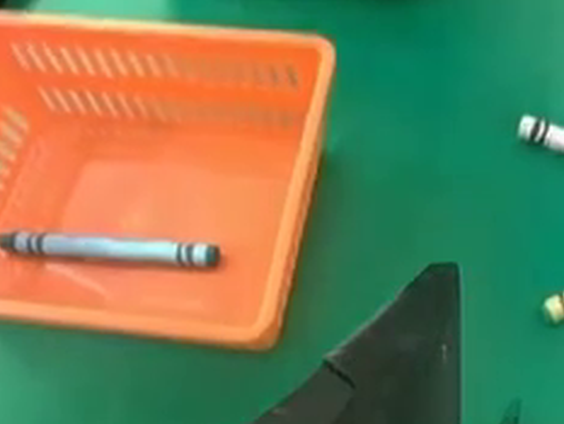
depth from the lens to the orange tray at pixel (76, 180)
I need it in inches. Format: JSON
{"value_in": 13.9}
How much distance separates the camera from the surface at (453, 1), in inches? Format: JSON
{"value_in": 14.0}
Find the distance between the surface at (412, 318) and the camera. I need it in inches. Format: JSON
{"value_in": 3.4}
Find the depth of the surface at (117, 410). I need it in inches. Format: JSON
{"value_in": 12.1}
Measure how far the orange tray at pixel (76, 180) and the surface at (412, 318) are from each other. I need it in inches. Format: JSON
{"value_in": 11.3}
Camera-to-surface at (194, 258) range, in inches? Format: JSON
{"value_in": 12.4}
